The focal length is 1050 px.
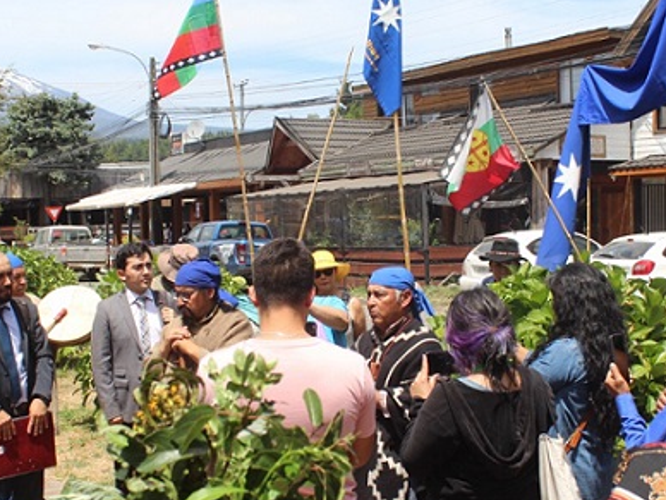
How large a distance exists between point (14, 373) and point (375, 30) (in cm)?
431

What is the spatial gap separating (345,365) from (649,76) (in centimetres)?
443

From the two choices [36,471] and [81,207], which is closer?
[36,471]

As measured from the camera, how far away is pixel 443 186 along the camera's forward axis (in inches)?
1045

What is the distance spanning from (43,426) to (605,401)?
9.73 feet

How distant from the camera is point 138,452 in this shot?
2.07 metres

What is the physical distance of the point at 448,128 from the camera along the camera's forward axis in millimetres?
32924

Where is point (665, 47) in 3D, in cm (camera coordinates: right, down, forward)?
(209, -128, 661)

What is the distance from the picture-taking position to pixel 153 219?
140 feet

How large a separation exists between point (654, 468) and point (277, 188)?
33.3 meters

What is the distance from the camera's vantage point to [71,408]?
11.4 meters

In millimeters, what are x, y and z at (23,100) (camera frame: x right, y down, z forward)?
(-15960, -7693, 54583)

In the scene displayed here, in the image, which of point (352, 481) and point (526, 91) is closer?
point (352, 481)

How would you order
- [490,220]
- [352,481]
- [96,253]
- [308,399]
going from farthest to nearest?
[96,253]
[490,220]
[352,481]
[308,399]

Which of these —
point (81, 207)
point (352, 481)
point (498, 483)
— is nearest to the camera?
point (352, 481)

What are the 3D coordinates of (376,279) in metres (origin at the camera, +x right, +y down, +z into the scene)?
(0.20, 0.13, 4.70)

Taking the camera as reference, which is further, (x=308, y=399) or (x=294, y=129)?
(x=294, y=129)

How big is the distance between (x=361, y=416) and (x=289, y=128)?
109 ft

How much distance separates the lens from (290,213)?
32.2 m

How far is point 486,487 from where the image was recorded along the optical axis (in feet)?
11.4

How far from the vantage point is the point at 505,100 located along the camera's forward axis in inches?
1262

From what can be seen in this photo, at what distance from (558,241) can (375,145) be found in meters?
27.5

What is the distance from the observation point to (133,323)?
6034 millimetres
